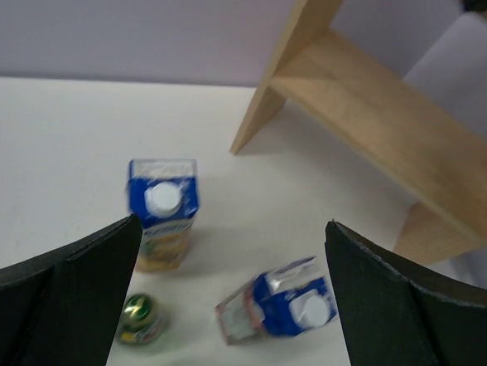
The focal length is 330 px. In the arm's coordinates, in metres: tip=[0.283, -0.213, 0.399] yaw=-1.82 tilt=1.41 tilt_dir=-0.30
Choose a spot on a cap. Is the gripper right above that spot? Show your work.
Cap: at (161, 197)
Where the gripper would land: (162, 325)
Error right in the picture ~ -0.031 m
Error up in the picture ~ 0.087 m
Picture right, in the arm's axes = (cos(yaw), sin(yaw)) = (cos(-1.82), sin(-1.82)) = (-0.247, -0.969)
Picture up, in the arm's axes = (-sin(yaw), cos(yaw)) = (0.969, -0.247)
Move = error right * picture right + error up * picture up = -0.031 * (-0.247, -0.969) + 0.087 * (0.969, -0.247) = (0.092, 0.009) m
Target = tip + move = (0.283, -0.213) + (0.092, 0.009) = (0.375, -0.204) m
Length of the move = sqrt(0.092**2 + 0.009**2) = 0.092 m
Lined up (within 0.02 m)? 0.092 >= 0.02, so no
